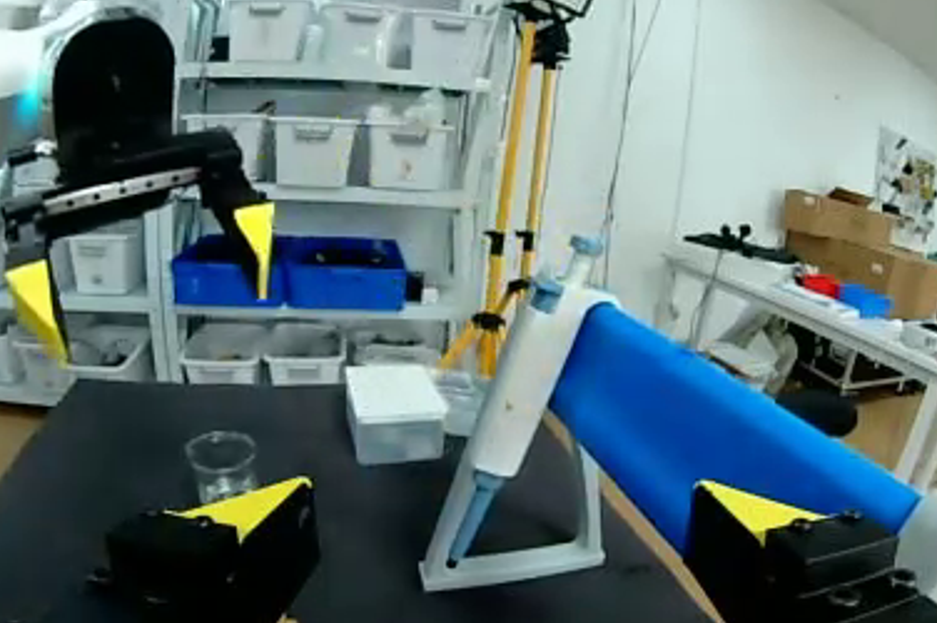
**Question:** With the gripper opened to 5 centimetres, will the pale box at (399, 407) fit between the fingers?
(A) No (B) Yes
**Answer:** (A) No

**Question:** camera to the pipette at (509, 380) distance pls
(A) 19.7 centimetres (B) 9.3 centimetres (C) 28.6 centimetres (D) 13.6 centimetres
**Answer:** (C) 28.6 centimetres

**Question:** The pipette at (509, 380) to the pale box at (399, 407), how far?
(A) 64.7 centimetres (B) 131.3 centimetres (C) 31.9 centimetres (D) 266.3 centimetres
**Answer:** (C) 31.9 centimetres

